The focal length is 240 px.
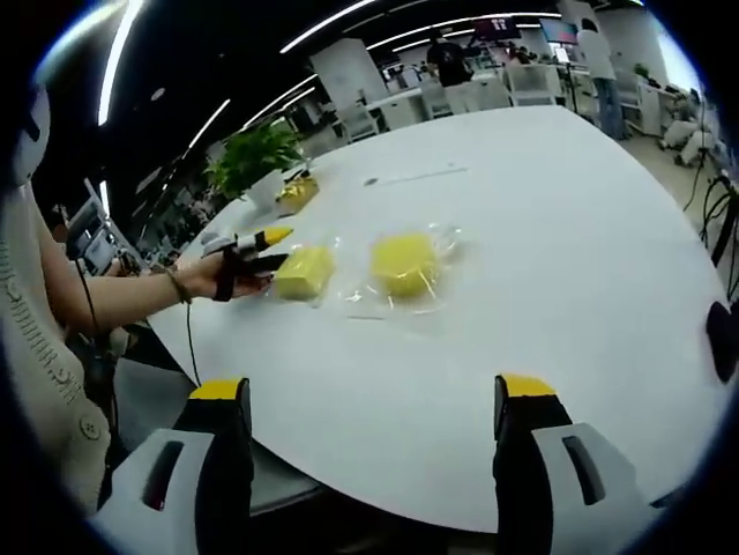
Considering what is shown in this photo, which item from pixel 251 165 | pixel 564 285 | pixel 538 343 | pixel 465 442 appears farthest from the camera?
pixel 251 165

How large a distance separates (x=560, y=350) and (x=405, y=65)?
605.4 centimetres

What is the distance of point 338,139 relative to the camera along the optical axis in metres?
4.519

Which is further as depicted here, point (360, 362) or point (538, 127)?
point (538, 127)

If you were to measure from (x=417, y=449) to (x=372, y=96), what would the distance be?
19.455 ft

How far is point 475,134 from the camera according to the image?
1.982 ft

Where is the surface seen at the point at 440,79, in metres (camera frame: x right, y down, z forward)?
(0.771, -2.158, 1.998)

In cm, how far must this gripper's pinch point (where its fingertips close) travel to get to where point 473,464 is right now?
11.9

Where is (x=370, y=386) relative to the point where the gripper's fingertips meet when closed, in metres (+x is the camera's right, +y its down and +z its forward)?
(-0.012, 0.060, 0.103)

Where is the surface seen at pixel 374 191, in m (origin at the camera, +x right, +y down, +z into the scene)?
(0.008, -0.195, 0.560)

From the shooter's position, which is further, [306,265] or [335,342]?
[306,265]

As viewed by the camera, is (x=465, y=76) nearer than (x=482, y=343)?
No

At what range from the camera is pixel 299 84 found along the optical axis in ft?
13.159

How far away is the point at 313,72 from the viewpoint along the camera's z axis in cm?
390.4

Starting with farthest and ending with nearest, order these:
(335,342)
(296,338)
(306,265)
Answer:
(306,265) → (296,338) → (335,342)

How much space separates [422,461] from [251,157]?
903mm

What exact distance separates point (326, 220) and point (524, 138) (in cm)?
56.5

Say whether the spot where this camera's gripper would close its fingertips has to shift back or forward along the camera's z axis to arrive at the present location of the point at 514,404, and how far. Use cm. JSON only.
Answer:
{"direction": "back", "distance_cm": 5.3}

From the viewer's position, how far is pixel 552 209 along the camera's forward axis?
0.919 feet

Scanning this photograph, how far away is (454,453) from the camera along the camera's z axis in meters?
0.150

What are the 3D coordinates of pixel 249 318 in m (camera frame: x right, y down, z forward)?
(-0.227, 0.084, 0.412)

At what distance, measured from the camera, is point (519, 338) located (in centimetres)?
19.6

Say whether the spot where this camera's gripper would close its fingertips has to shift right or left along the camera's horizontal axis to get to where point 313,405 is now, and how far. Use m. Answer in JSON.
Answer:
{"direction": "left", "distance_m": 0.076}

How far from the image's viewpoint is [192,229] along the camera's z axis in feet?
13.403

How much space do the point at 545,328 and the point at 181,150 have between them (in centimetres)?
601.6

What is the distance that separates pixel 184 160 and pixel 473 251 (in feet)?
19.150

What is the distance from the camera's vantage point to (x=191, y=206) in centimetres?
394.5
